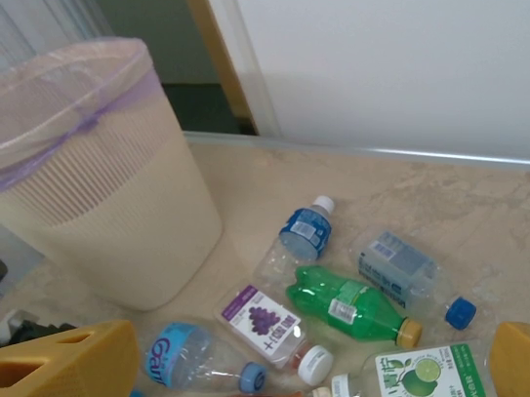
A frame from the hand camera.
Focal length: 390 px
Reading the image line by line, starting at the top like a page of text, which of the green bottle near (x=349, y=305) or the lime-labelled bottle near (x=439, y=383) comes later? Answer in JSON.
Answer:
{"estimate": "the lime-labelled bottle"}
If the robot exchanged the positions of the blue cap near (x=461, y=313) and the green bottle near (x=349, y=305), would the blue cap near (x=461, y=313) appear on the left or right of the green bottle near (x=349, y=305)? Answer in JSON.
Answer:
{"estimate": "left"}
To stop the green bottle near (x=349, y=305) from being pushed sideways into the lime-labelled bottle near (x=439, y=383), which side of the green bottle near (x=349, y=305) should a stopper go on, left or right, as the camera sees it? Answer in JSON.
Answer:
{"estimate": "right"}
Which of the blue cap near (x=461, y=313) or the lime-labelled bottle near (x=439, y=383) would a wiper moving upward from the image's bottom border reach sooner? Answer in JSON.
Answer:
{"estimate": "the lime-labelled bottle"}
